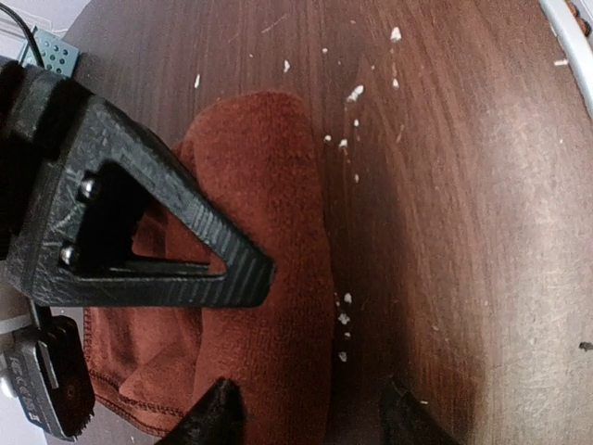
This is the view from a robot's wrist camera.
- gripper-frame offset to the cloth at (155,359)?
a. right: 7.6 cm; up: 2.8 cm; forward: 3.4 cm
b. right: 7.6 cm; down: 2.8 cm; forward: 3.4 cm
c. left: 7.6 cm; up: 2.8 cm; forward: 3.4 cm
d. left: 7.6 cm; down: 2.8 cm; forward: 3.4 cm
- d.
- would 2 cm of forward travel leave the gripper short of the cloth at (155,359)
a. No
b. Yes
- b.
